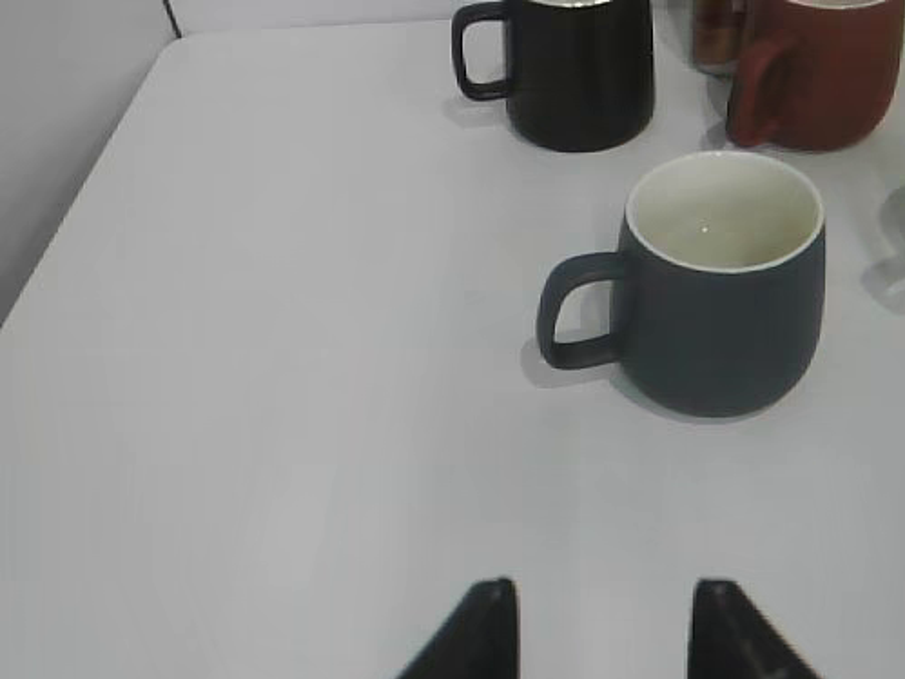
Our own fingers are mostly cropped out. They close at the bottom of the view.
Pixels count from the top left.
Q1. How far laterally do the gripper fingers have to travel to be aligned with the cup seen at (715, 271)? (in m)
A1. 0.044 metres right

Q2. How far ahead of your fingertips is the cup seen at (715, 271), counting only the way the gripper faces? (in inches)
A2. 8.4 inches

